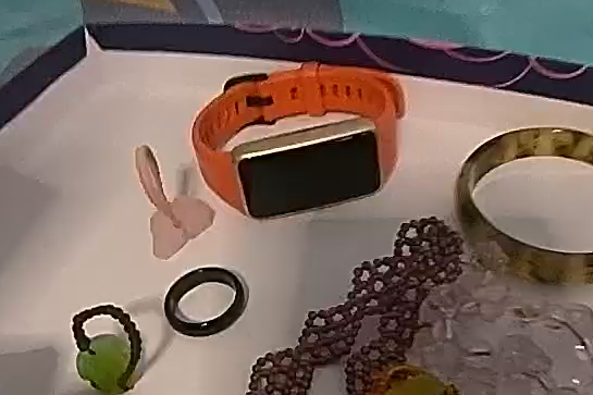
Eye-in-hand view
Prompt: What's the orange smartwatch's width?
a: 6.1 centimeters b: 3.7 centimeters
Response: a

